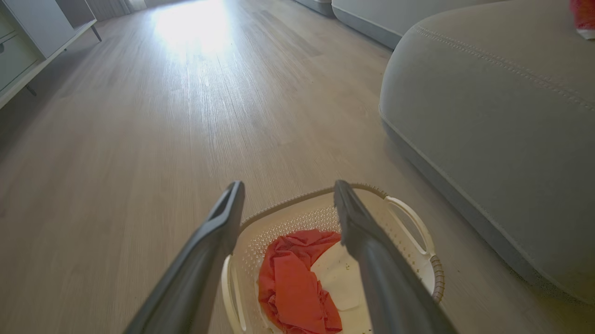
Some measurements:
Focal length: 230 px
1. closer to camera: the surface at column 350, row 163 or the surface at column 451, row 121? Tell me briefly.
The surface at column 451, row 121, I think.
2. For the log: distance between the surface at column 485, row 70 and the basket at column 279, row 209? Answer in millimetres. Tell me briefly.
About 400 mm.
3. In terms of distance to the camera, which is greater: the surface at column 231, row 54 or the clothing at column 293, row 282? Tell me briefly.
Probably the surface at column 231, row 54.
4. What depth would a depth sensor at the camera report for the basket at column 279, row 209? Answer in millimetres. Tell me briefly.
I'd estimate 405 mm.
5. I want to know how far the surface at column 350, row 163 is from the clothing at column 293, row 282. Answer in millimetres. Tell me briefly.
About 381 mm, straight-line.
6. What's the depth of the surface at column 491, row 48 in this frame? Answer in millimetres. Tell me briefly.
About 344 mm from the camera.
